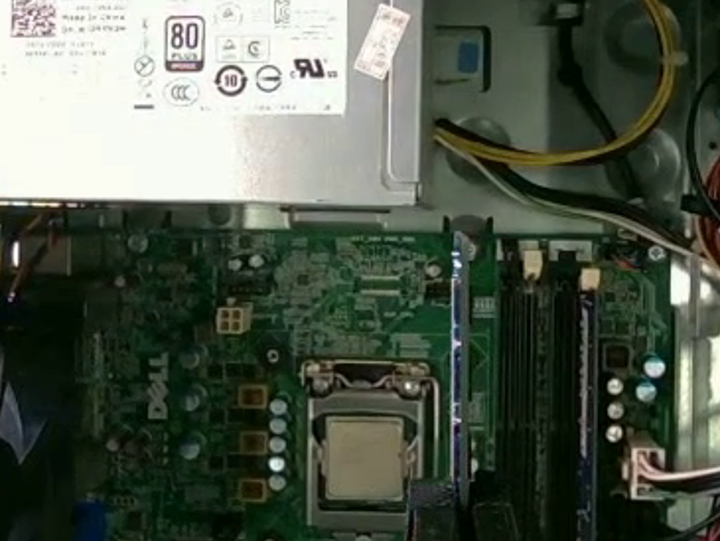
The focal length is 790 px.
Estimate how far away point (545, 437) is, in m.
0.297
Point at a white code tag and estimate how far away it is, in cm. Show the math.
Location: (389, 24)
Opposite edges: (369, 73), (395, 9)
Apparent size = √((395 − 369)² + (73 − 9)²) = 69 px
Actual size ≈ 1.5 cm
Distance = focal length × actual size ÷ apparent size = 790 × 1.5 ÷ 69 = 17.2 cm
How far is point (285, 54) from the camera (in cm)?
16.7
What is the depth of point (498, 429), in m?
0.300
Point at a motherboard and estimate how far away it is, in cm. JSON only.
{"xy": [275, 376], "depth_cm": 30.7}
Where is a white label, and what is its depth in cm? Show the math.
Location: (184, 18)
Opposite edges: (2, 17), (346, 17)
Apparent size = 346 − 2 = 344 px
Actual size ≈ 7.6 cm
Distance = focal length × actual size ÷ apparent size = 790 × 7.6 ÷ 344 = 17.5 cm
